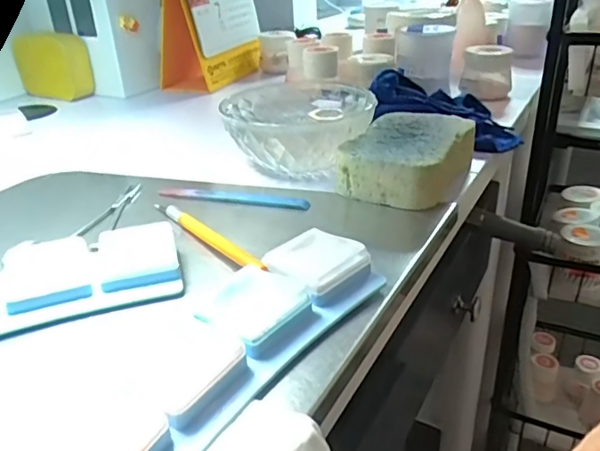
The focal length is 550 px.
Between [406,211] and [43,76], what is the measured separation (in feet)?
1.712

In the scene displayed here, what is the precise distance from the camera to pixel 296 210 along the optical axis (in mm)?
373

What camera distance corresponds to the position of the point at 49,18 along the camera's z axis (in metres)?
0.682

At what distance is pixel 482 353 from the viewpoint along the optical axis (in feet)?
2.583

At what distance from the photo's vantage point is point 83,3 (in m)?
0.633

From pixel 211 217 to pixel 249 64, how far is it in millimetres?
441

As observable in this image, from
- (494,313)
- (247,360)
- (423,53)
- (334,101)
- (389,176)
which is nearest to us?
(247,360)

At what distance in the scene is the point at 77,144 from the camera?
22.33 inches

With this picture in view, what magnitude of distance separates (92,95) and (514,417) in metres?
0.705

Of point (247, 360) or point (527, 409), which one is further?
point (527, 409)

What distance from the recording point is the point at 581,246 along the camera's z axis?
25.30 inches

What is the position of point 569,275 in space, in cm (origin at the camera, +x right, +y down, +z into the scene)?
(32.9, 6.1, 67.0)

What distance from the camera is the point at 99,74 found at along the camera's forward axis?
2.205 ft

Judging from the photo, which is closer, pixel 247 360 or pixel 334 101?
pixel 247 360

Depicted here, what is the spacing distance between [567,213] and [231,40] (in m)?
0.500

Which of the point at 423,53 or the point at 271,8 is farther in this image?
the point at 271,8

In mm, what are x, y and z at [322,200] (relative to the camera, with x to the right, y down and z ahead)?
(16, -18, 392)

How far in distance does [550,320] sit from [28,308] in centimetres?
83.7

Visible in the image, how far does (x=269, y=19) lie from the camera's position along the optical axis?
38.02 inches

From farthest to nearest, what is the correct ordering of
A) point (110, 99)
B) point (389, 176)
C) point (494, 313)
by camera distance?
point (494, 313) > point (110, 99) > point (389, 176)

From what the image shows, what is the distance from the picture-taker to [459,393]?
0.817 metres

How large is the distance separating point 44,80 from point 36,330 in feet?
1.640

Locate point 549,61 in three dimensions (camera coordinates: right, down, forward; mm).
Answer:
(270, -176, 589)
